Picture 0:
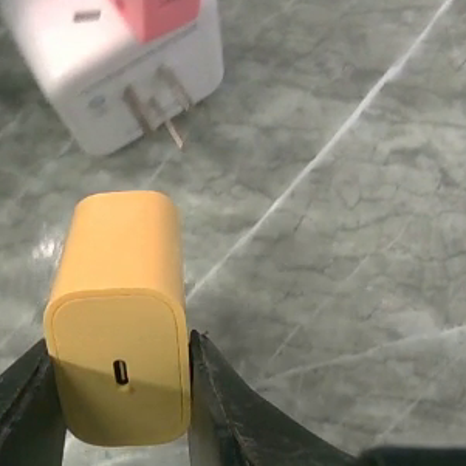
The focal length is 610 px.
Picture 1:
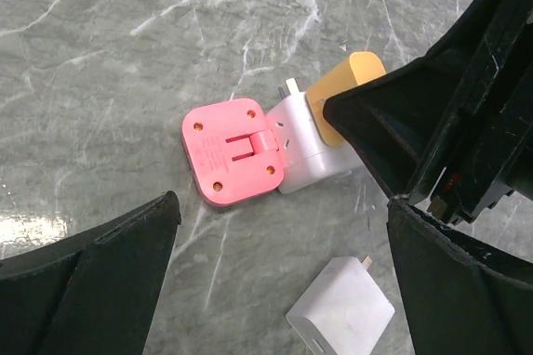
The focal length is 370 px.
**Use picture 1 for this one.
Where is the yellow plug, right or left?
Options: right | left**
right

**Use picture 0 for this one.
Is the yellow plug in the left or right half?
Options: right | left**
left

